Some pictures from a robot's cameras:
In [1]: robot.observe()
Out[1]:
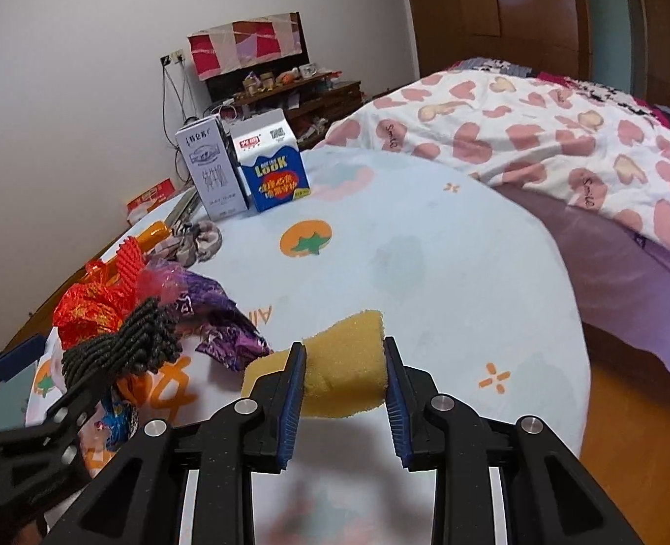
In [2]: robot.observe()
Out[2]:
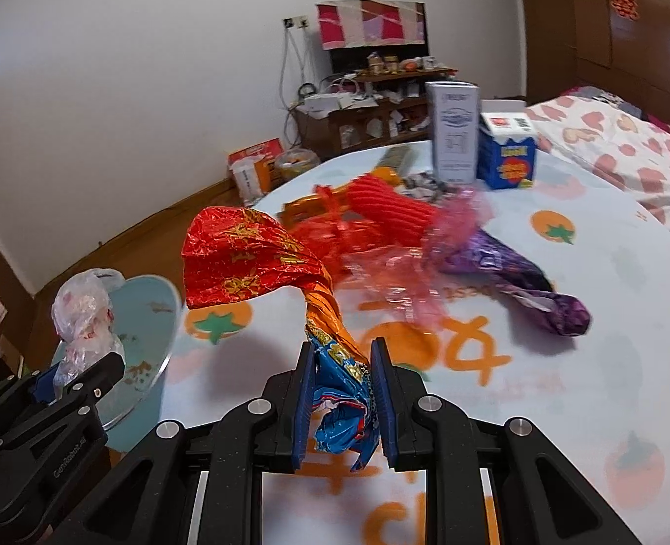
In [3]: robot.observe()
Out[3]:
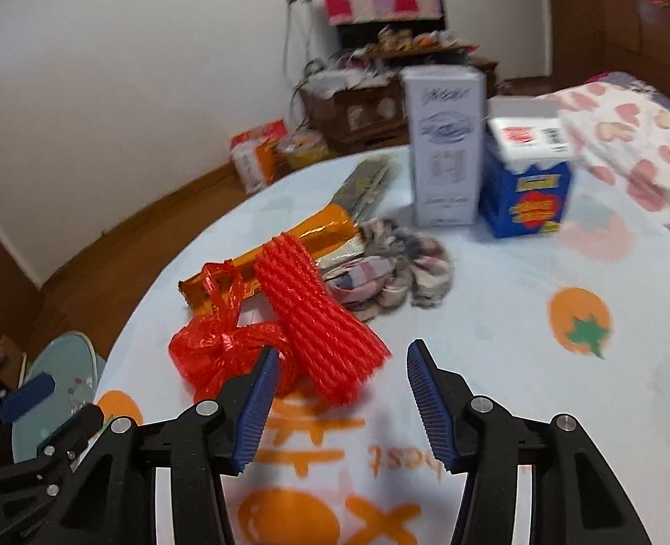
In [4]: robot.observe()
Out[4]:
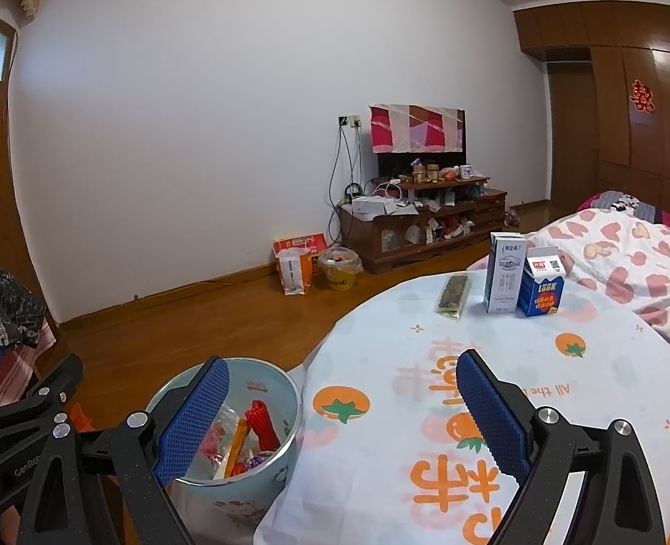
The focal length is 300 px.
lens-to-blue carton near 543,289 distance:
41.3cm
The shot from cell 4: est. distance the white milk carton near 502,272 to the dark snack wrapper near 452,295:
10.0cm
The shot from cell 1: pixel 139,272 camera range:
23.5cm
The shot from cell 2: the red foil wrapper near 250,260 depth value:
14.2cm
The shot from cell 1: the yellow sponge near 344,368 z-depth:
10.0cm
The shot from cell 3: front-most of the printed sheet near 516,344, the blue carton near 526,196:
The printed sheet
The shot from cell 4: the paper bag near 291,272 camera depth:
184.1cm
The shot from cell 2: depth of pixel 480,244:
21.9cm
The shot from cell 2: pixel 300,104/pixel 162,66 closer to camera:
Pixel 162,66
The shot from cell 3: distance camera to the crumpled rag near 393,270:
19.5cm
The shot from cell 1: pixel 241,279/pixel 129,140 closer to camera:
Pixel 241,279
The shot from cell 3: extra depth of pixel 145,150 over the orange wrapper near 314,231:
129.1cm
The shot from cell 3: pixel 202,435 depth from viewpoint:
6.3cm
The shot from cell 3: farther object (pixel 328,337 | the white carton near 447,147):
The white carton near 447,147
